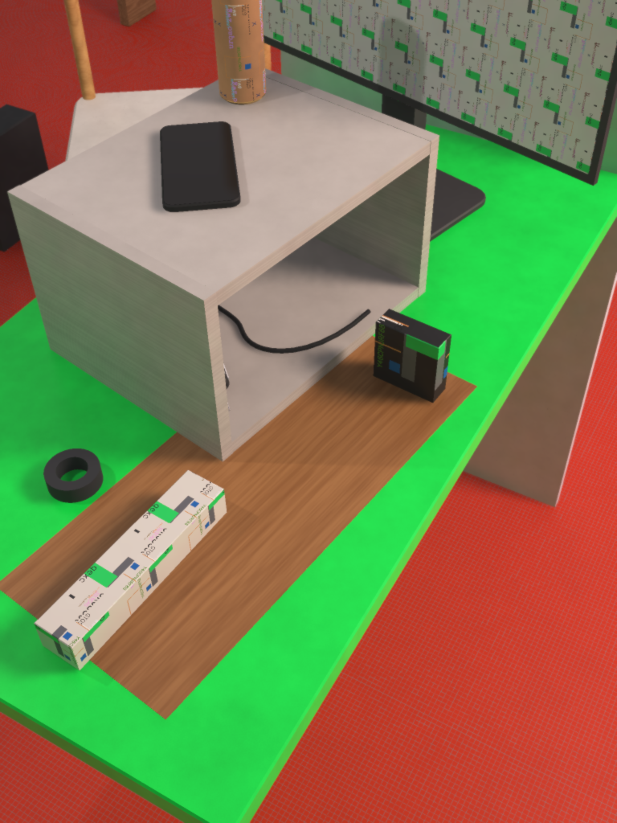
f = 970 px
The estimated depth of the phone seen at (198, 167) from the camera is 38.6 inches.
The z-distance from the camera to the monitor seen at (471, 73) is 44.1 inches.
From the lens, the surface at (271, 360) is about 42.4 inches away.
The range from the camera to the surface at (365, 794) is 58.1 inches.
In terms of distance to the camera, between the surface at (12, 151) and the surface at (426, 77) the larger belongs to the surface at (12, 151).
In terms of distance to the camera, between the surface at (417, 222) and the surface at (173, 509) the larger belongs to the surface at (417, 222).
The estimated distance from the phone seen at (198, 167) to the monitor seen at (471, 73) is 14.2 inches.
